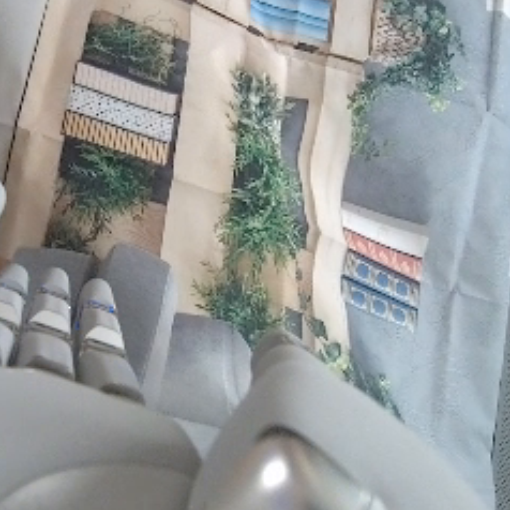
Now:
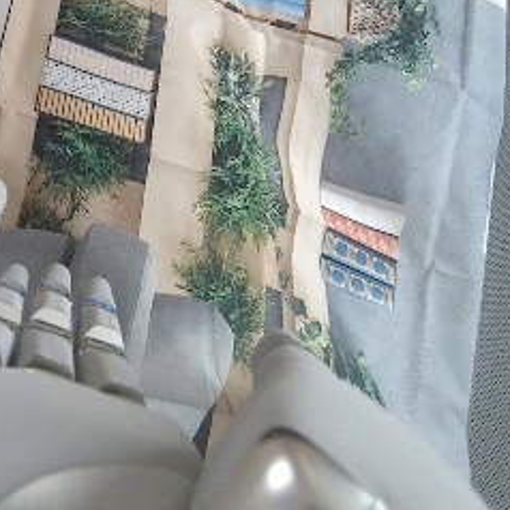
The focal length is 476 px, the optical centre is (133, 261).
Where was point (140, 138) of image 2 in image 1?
[162, 160]
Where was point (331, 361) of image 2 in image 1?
[351, 383]
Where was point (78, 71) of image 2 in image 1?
[103, 96]
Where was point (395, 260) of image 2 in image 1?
[418, 282]
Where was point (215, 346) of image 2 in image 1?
[234, 366]
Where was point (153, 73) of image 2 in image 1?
[175, 97]
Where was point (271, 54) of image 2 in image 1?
[292, 77]
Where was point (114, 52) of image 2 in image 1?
[138, 77]
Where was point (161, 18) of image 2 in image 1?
[185, 43]
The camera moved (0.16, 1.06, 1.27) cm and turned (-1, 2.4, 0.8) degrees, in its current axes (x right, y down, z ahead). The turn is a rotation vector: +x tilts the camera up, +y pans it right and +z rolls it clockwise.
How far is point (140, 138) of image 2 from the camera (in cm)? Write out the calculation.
Same point in image 1: (162, 160)
Lens distortion: small, but non-square pixels can throw off triangulation
Estimated depth ≈ 53.8 cm
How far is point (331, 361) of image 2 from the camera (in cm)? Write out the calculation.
Same point in image 1: (351, 383)
Lens distortion: small, but non-square pixels can throw off triangulation
Estimated depth ≈ 56.7 cm
